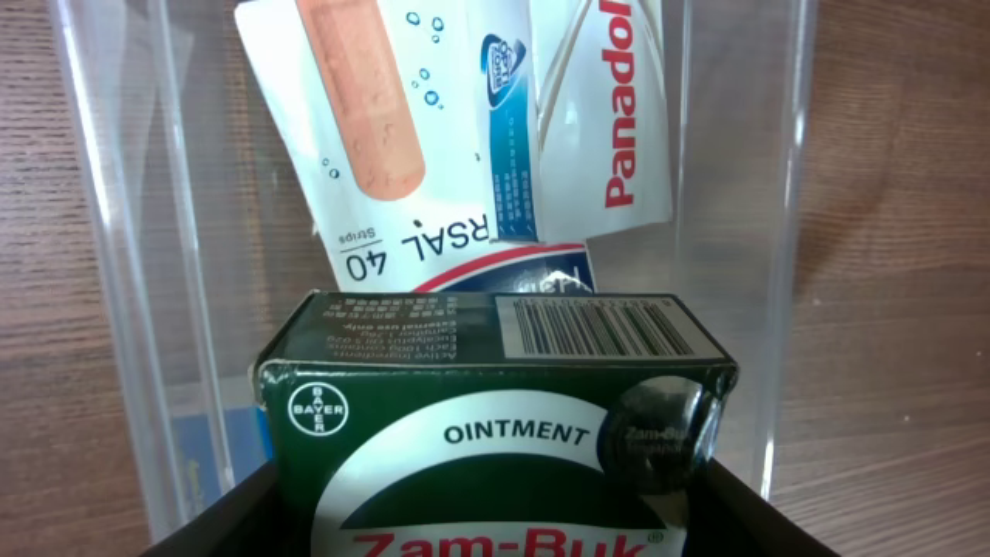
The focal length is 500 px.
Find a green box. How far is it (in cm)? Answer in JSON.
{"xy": [492, 420], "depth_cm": 6.4}
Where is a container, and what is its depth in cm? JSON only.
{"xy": [208, 245], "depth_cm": 16.5}
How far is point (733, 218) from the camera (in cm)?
23.1
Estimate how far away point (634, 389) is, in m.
0.064
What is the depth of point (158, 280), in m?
0.163
